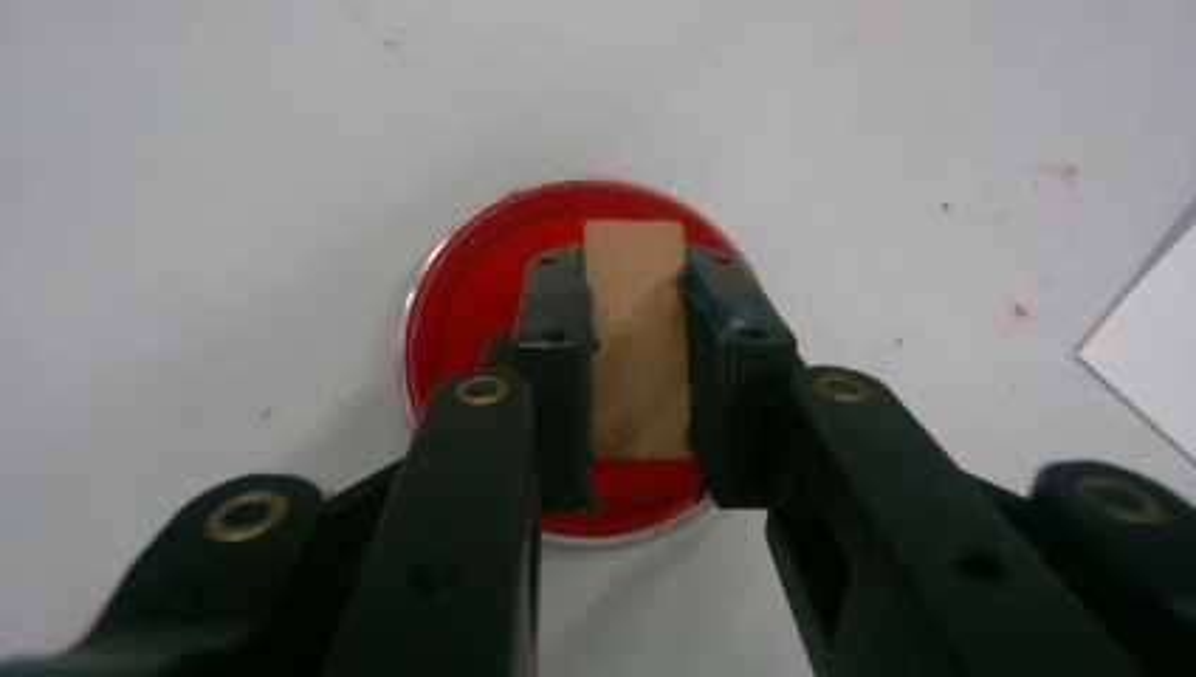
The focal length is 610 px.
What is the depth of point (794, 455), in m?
0.075
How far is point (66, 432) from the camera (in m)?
0.129
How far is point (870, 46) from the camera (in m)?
0.168
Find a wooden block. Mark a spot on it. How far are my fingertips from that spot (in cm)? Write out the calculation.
Where the fingertips would meet: at (625, 312), depth ≈ 10.8 cm
Wooden block: at (633, 246), depth ≈ 9.7 cm
Forward = object depth - fingertip depth = 9.7 - 10.8 = -1.1 cm
Right of the fingertips ≈ 0.1 cm
Down from the fingertips ≈ -1.0 cm
Total distance = √(forward² + right² + down²) = √((-1.1)² + 0.1² + (-1.0)²) = 1.5 cm
